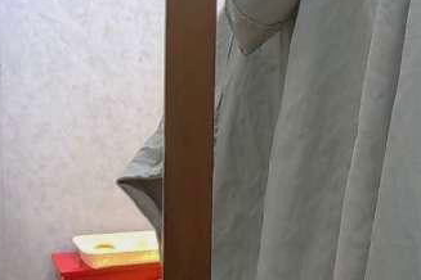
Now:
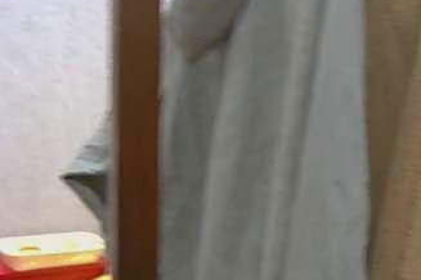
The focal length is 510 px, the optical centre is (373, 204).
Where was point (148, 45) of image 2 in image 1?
[207, 35]
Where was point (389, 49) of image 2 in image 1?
out of view
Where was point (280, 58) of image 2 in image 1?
[353, 41]
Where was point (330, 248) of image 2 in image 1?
out of view
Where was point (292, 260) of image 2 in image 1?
out of view
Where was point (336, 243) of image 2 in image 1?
out of view
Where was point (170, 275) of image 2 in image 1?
out of view
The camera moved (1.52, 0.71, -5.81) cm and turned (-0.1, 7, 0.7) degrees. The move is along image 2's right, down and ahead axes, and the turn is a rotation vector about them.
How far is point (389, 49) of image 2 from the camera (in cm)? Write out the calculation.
In image 1: out of view, so can't triangulate
Depth by eye ~ 30.4 cm
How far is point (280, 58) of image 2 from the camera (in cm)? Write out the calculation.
In image 1: (353, 41)
Lens distortion: small
Without the rotation = (353, 41) rotated by (0.1, -7, -0.7) degrees = (288, 39)
Disparity in y = 39 - 58 = -19 px
Pixels from centre = 39 - 204 = -165 px
Depth = (focal length * move down - pixels from centre * move ahead) / disparity = (510 * 0.71 - (-165) * (-5.81)) / (-19) = (362.1 - 958.65) / (-19) = -596.55 / (-19) = 31.4 cm
